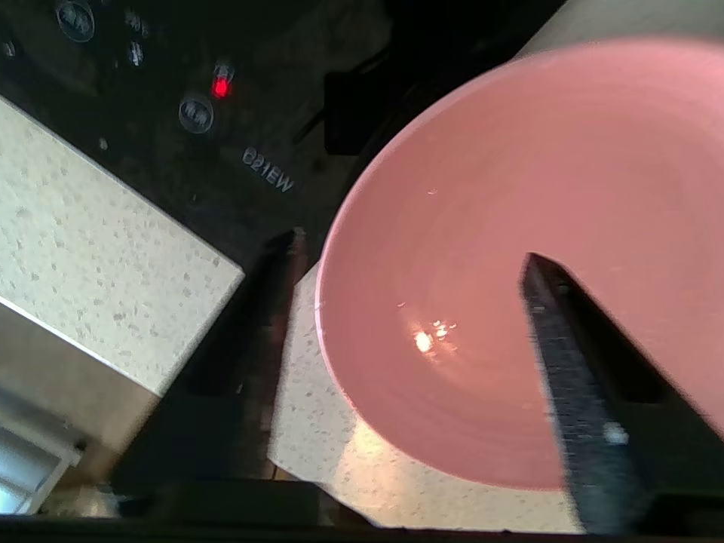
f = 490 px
Question: What's the range from the camera to point column 637, row 260?
Options: 0.204m | 0.122m | 0.073m
Answer: 0.204m

Question: camera to point column 397, row 180 distance pls
Options: 0.175m | 0.116m
Answer: 0.175m

Question: Report the point-to-point distance between point column 113, row 416 and point column 397, row 180.
Options: 1.504m | 0.407m | 2.892m | 0.782m
Answer: 1.504m

Question: Does point column 113, row 416 fall at a range of less than 0.7m from the camera?
Options: No | Yes
Answer: No

Question: What distance is point column 421, row 220 from the camera at?
Options: 0.401m | 0.194m
Answer: 0.194m

